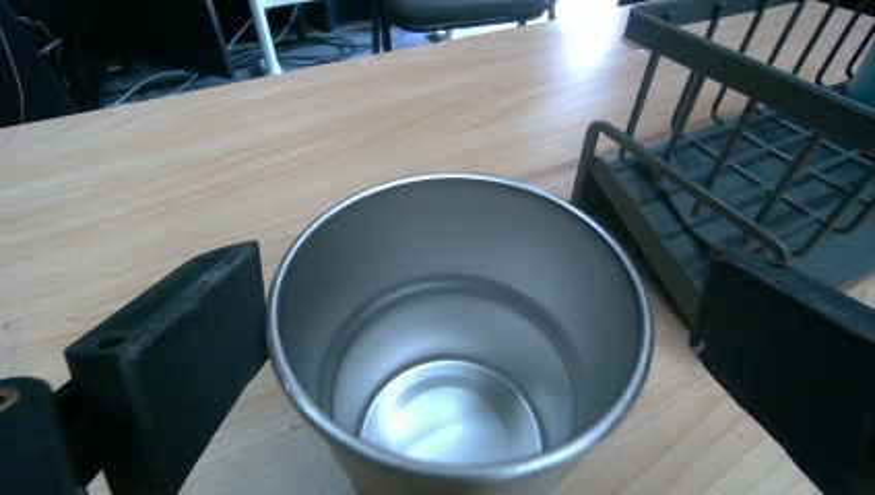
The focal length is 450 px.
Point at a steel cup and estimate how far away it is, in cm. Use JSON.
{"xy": [461, 333], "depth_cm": 15.6}
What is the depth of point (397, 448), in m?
0.149
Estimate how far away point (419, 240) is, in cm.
13.3
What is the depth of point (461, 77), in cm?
35.1
